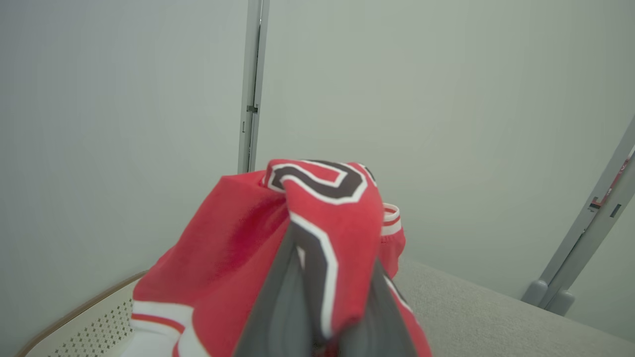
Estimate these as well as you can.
the cream perforated basket @ 84,327 distance from viewpoint: 45.1 cm
depth of the spot at 130,154: 47.5 cm
more distant: the spot at 488,305 or the spot at 101,142: The spot at 101,142
direct distance the spot at 101,142–the cream perforated basket @ 84,327: 37.5 cm
the spot at 134,98 depth (from camera): 44.9 cm
